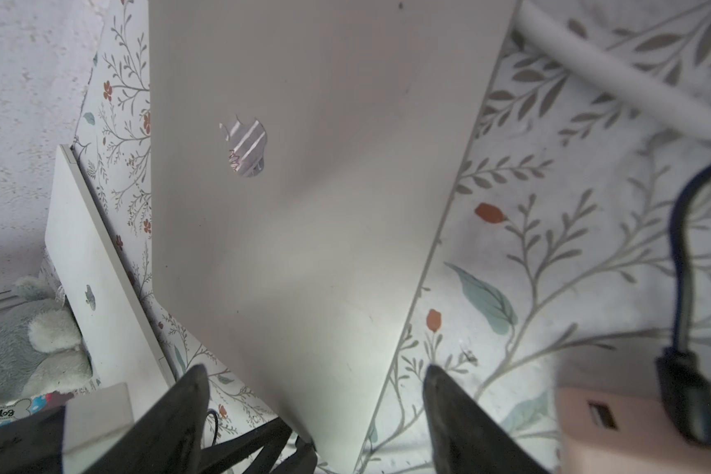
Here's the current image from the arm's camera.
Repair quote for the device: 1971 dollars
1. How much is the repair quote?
The repair quote is 1971 dollars.
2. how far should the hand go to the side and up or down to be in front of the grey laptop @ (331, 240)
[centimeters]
Right 0.6 cm and up 2.3 cm
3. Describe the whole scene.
A silver panel with a shiny apple logo lies over a white fabric printed with leaves, branches and small orange flowers. Another silver device with an apple logo is at the left, next to a fluffy grey and white plush toy. Dark gripper fingers reach in from the bottom, and a pink box with a black cable plugged in sits at the lower right.
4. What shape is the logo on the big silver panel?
An apple with a bite missing
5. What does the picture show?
It shows two silver devices with apple logos on a leaf-patterned fabric, with dark gripper fingers at the bottom edge.
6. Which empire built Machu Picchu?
Machu Picchu was built by the Inca Empire.
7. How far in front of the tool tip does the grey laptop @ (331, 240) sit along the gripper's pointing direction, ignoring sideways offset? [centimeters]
5.2 cm
